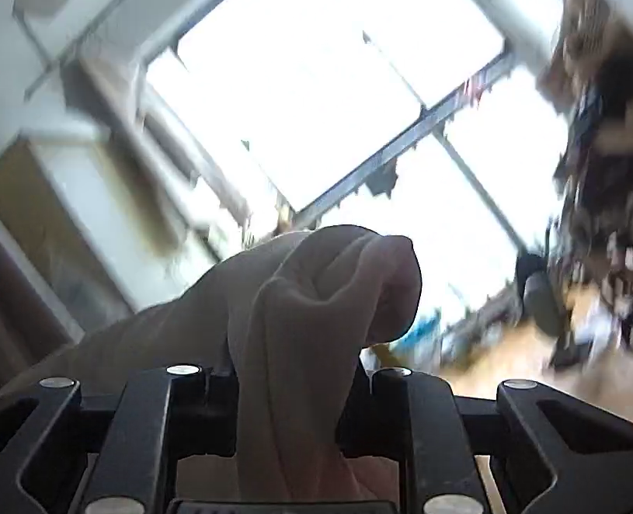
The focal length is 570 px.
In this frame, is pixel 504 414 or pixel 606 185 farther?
pixel 606 185

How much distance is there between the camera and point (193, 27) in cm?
257.1

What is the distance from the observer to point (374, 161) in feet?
8.213

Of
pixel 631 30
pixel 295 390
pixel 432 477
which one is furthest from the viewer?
pixel 631 30

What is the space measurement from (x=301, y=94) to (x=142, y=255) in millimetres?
1192

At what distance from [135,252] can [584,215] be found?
1292mm

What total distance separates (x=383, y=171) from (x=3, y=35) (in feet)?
5.954

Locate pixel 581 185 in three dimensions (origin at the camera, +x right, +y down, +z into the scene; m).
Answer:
(0.696, -0.175, 1.403)

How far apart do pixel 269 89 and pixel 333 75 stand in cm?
30.0

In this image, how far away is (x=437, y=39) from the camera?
238.9 cm

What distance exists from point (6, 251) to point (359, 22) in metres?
1.853

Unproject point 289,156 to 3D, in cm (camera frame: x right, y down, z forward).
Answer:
(-12.2, -45.3, 259.5)

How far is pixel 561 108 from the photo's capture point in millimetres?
1513

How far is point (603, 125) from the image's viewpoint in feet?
4.233

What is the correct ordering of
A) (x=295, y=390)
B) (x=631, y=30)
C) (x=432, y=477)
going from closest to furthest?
(x=432, y=477), (x=295, y=390), (x=631, y=30)

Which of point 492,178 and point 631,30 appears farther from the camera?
point 492,178

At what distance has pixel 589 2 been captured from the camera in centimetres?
121.5

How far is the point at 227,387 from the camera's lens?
9.6cm

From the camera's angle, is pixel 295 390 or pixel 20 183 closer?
pixel 295 390

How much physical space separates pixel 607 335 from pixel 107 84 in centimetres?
197.0

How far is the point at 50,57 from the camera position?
223.7 cm

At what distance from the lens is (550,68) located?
1.479 m

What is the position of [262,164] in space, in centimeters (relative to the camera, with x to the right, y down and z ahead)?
(-24.7, -42.2, 262.1)
